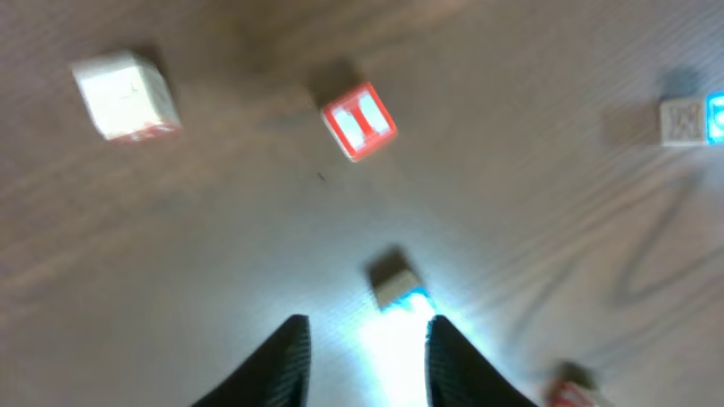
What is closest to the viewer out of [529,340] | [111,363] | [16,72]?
[16,72]

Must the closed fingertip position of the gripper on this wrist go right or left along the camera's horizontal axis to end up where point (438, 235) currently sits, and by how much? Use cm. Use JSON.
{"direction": "right", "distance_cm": 4.8}

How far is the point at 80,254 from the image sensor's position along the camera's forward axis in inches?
8.39

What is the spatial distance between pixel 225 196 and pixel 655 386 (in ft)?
1.085

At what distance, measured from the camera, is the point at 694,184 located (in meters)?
0.249

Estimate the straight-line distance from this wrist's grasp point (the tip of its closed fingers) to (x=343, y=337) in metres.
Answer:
0.151

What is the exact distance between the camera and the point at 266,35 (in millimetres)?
208

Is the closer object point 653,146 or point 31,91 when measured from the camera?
point 31,91

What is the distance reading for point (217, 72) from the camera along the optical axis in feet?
0.683

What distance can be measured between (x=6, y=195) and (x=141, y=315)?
0.328 feet

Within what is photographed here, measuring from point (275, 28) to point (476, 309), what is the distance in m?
0.214

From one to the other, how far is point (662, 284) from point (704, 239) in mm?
43

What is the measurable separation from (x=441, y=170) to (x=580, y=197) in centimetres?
9.7

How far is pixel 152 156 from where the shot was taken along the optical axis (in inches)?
8.28

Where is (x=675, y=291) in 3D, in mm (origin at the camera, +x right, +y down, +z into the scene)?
(221, 62, 258)

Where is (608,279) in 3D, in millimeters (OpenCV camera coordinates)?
(168, 52, 251)

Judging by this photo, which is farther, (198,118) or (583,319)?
(583,319)

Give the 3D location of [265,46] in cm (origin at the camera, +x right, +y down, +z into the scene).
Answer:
(-5.7, -9.0, 20.9)

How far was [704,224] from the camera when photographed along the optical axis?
254 millimetres

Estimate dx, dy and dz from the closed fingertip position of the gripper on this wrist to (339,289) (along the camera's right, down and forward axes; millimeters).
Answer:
(-15, 21, 137)

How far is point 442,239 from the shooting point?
0.235 metres

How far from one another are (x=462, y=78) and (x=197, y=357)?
23.8cm

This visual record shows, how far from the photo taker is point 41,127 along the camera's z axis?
202 millimetres

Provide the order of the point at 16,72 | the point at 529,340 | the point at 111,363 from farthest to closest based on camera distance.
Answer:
the point at 529,340 → the point at 111,363 → the point at 16,72

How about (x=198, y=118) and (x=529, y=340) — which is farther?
(x=529, y=340)

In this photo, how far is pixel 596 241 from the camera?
0.246 metres

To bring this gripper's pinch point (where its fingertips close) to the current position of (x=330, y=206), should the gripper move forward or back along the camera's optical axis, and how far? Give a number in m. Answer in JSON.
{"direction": "forward", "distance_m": 0.130}
